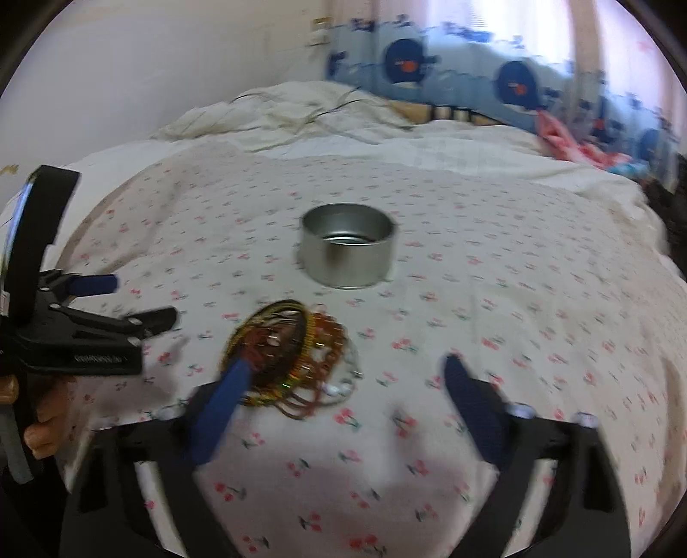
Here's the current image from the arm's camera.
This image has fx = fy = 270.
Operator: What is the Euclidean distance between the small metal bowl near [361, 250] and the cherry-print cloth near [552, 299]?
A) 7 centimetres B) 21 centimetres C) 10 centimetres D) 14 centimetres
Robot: B) 21 centimetres
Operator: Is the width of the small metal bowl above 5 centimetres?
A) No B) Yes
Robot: B) Yes
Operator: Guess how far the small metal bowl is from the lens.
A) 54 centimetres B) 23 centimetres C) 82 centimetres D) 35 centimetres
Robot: B) 23 centimetres
